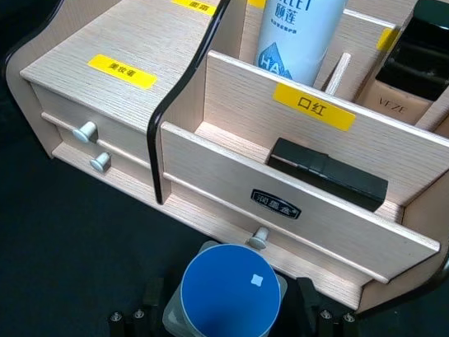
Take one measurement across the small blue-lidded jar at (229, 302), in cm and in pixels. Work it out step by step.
True size: about 5.3 cm
Opposite edges: (182, 277), (273, 325)
Size in pixels = sqrt((273 - 182)^2 + (325 - 277)^2) = 103 px
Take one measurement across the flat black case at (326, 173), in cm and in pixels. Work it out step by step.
True size: about 7.7 cm
Opposite edges: (271, 149), (383, 198)
Size in pixels = sqrt((383 - 271)^2 + (198 - 149)^2) = 122 px
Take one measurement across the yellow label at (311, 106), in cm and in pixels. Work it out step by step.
True size: about 5.1 cm
Opposite edges: (275, 90), (352, 124)
Size in pixels = sqrt((352 - 275)^2 + (124 - 90)^2) = 84 px
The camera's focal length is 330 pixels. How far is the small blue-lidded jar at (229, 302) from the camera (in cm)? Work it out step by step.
Distance = focal length * true size / size in pixels = 330 * 5.3 / 103 = 17.0 cm
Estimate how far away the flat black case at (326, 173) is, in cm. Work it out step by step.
Distance = focal length * true size / size in pixels = 330 * 7.7 / 122 = 20.8 cm
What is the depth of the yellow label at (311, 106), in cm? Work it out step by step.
Distance = focal length * true size / size in pixels = 330 * 5.1 / 84 = 20.0 cm
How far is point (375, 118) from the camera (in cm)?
18.2
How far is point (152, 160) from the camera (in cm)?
20.8
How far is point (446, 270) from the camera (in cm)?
14.9
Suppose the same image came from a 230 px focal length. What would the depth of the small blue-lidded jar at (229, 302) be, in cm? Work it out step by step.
Distance = focal length * true size / size in pixels = 230 * 5.3 / 103 = 11.8 cm
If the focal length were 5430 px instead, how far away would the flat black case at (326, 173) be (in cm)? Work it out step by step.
Distance = focal length * true size / size in pixels = 5430 * 7.7 / 122 = 342.7 cm
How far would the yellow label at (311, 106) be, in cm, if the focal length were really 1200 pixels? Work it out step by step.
Distance = focal length * true size / size in pixels = 1200 * 5.1 / 84 = 72.9 cm
